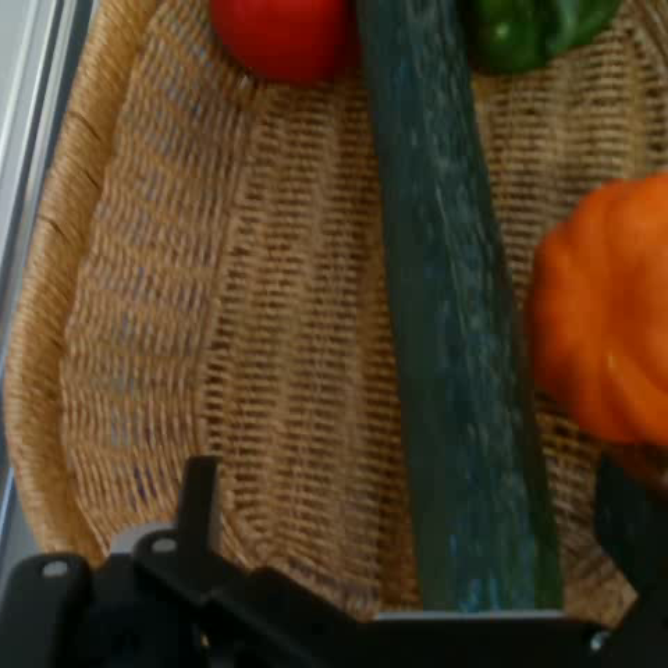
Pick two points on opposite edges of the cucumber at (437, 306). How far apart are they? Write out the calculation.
Real span ≈ 3.6 cm
Opposite edges: (391, 312), (513, 297)
Span in pixels = √((513 - 391)² + (312 - 297)²) = 123 px
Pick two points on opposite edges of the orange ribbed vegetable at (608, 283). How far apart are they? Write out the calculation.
Real span ≈ 7.7 cm
Opposite edges: (608, 185), (608, 439)
Span in pixels = 439 - 185 = 254 px
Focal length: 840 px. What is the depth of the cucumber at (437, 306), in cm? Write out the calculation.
Distance = focal length · real span / span in pixels = 840 · 3.6 / 123 = 24.6 cm
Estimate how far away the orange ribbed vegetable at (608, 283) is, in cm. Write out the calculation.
Distance = focal length · real span / span in pixels = 840 · 7.7 / 254 = 25.5 cm
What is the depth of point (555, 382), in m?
0.265
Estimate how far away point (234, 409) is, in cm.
33.9
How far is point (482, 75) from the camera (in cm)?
34.3
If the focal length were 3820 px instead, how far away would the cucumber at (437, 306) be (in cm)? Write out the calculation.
Distance = focal length · real span / span in pixels = 3820 · 3.6 / 123 = 111.8 cm
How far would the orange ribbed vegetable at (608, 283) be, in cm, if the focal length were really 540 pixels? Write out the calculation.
Distance = focal length · real span / span in pixels = 540 · 7.7 / 254 = 16.4 cm
